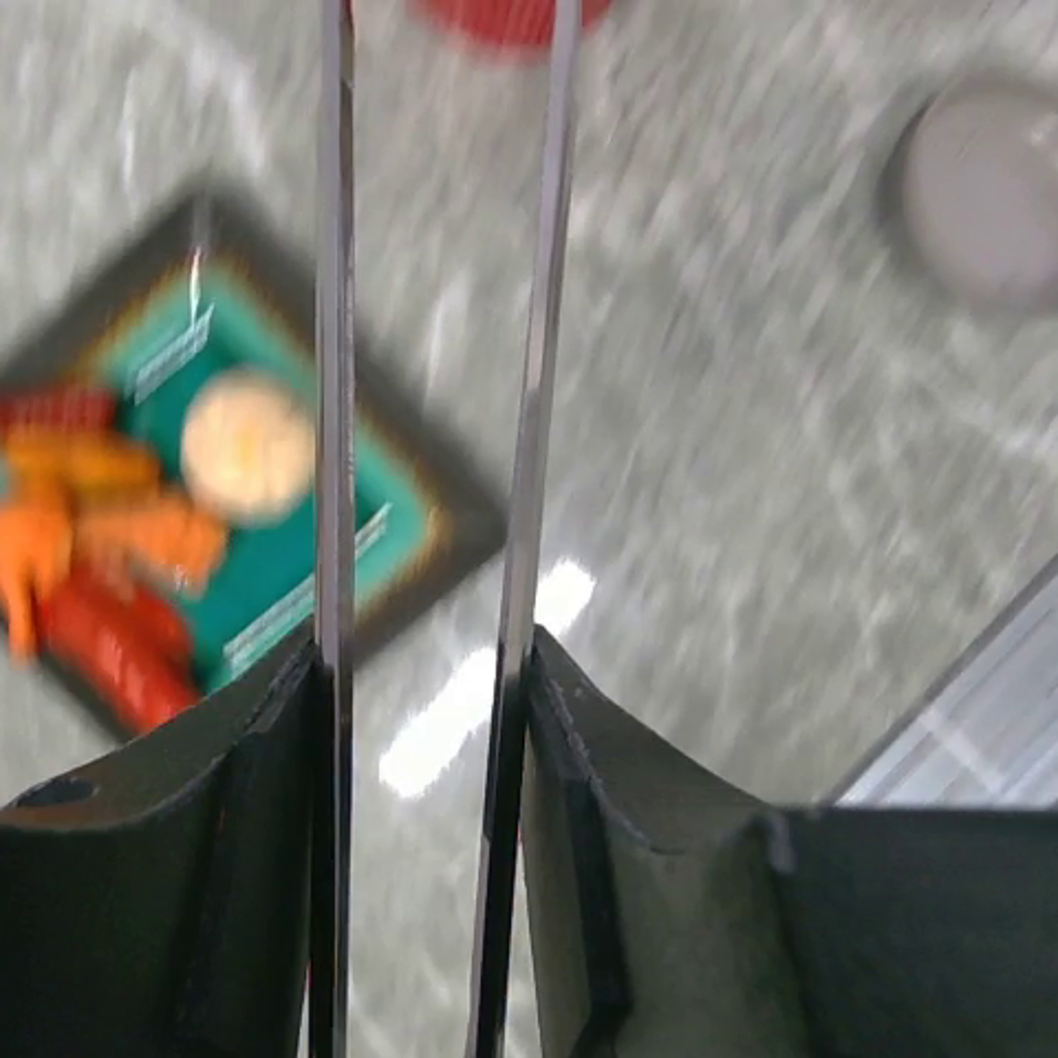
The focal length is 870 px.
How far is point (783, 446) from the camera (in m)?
0.411
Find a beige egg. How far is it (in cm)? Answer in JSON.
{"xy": [250, 439], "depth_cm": 35.6}
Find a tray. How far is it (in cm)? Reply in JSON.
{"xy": [206, 296], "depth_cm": 37.2}
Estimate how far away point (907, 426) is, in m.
0.412
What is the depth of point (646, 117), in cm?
38.3
